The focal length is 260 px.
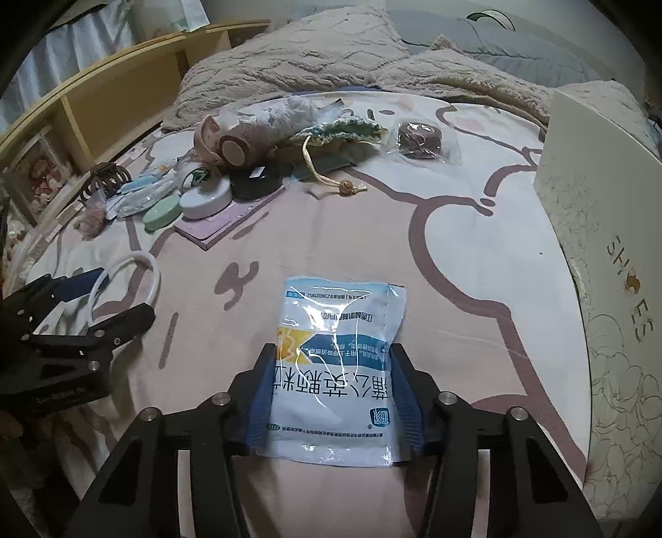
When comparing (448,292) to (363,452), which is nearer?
(363,452)

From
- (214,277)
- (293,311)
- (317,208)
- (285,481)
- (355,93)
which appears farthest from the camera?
(355,93)

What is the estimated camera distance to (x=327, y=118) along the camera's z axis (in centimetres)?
21.6

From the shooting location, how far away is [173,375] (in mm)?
117

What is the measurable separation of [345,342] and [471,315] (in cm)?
7.0

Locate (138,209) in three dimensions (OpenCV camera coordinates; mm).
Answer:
(-211, -82, 208)

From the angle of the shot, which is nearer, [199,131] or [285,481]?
[285,481]

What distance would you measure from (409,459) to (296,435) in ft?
0.163

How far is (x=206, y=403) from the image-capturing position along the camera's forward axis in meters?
0.072

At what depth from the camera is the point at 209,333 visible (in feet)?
0.433

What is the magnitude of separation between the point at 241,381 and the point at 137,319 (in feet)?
0.319

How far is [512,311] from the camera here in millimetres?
119

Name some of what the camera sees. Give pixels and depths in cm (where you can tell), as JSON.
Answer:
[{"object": "cream shoe box", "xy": [599, 231]}, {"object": "knitted drawstring pouch", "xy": [344, 131], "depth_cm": 19.7}, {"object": "blue-and-white sachet", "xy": [336, 368], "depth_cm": 10.8}]

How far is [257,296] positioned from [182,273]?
0.072 meters

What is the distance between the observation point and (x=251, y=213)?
19.7 cm

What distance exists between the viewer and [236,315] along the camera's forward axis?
0.138 m

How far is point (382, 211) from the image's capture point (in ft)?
0.585

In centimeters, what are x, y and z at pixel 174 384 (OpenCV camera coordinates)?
(-8.7, 5.5, 11.3)
